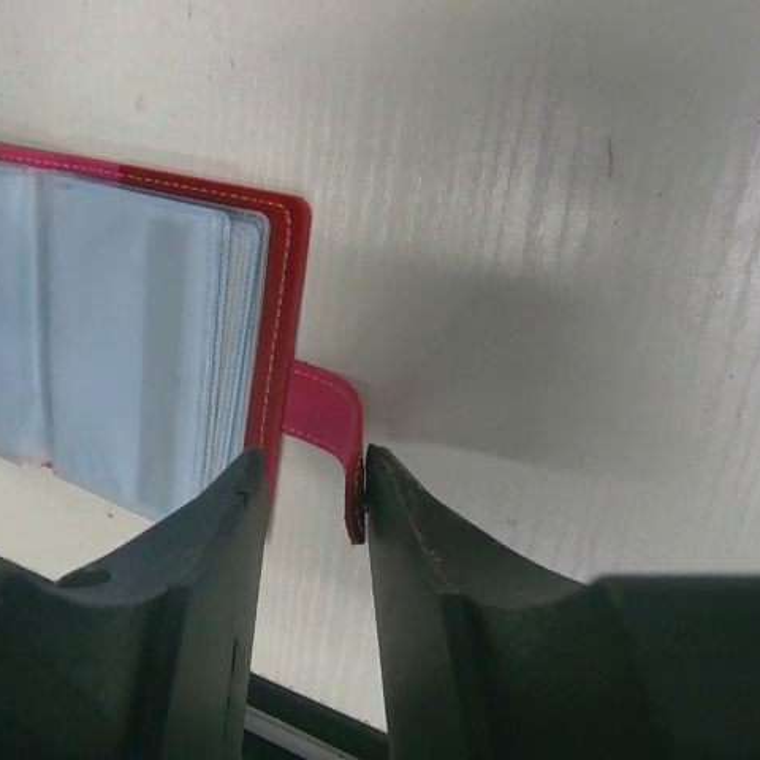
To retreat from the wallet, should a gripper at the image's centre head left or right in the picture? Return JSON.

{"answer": "right"}

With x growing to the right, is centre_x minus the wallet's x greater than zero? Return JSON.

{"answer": "yes"}

